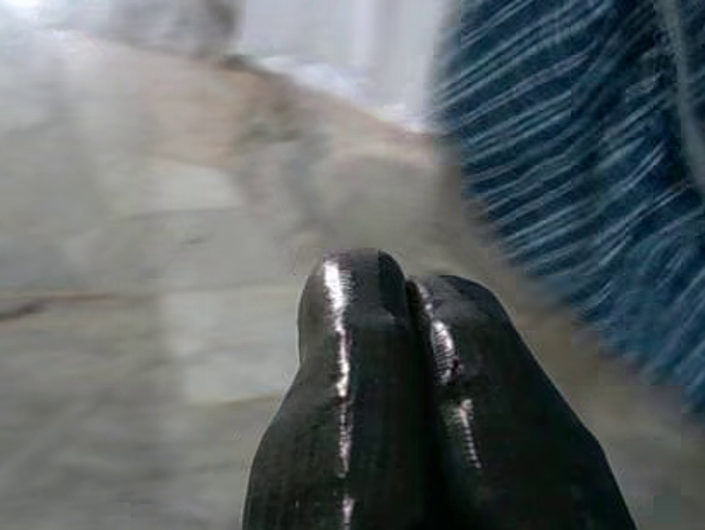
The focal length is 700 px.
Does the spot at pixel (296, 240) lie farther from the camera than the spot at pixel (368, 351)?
yep

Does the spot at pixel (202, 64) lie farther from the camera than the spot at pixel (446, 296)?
yep

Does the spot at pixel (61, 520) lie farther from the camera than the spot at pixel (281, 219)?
nope

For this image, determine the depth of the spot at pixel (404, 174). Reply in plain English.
102.5 centimetres from the camera.

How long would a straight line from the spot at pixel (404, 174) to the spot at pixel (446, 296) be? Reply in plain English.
roughly 95.7 centimetres

